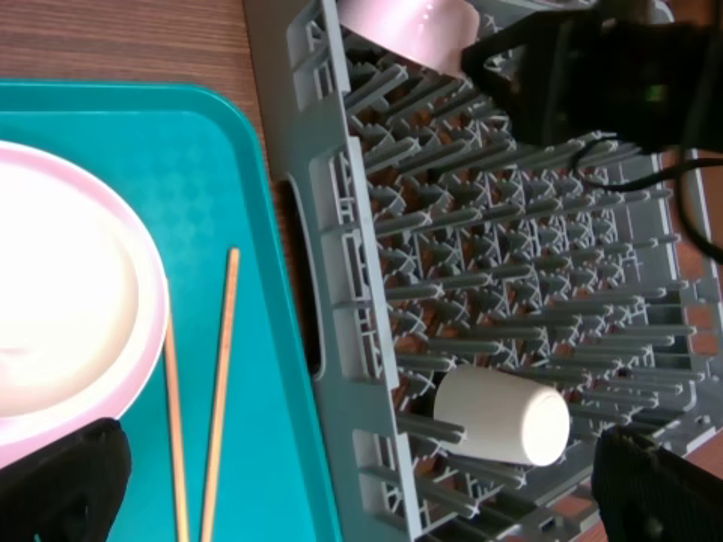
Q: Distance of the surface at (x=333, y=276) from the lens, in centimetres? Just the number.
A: 34
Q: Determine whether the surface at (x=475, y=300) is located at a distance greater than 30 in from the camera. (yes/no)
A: no
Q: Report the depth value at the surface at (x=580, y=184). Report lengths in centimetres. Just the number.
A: 56
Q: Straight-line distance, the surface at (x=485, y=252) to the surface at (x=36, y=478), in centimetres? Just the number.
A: 45
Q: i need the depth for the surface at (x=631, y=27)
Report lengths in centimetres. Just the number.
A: 25
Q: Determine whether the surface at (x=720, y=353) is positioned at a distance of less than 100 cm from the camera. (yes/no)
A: yes
